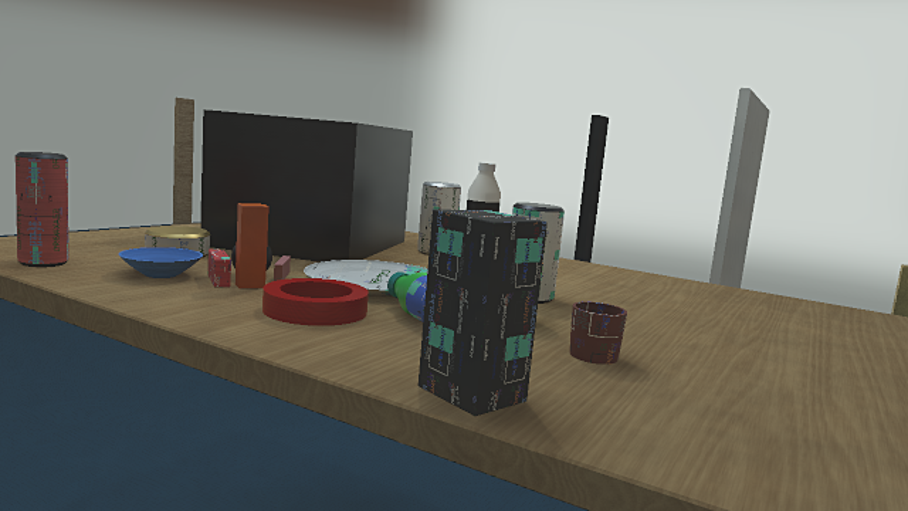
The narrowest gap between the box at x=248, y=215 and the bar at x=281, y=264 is 0.021m.
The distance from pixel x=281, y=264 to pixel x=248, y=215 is 0.087m.
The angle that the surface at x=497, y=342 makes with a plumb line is 0°.
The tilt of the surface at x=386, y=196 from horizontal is 90°.
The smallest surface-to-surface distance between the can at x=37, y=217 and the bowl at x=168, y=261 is 0.075m.
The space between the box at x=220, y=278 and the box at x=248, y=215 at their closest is 0.007m.
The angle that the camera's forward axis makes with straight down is 80°.
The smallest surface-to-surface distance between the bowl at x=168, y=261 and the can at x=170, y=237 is 0.049m.
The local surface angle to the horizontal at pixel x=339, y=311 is 90°.
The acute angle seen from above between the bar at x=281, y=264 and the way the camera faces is 6°.
